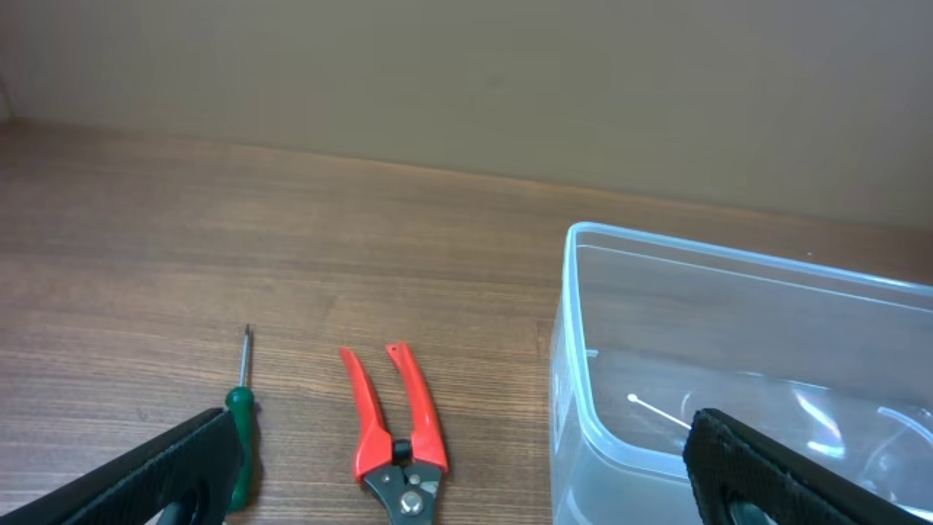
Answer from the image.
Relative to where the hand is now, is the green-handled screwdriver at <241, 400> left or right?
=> left
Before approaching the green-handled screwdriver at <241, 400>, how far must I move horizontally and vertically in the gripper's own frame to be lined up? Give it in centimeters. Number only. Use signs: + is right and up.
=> [-13.2, -12.0]
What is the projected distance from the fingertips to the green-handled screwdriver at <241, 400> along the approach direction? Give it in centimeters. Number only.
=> 14.0
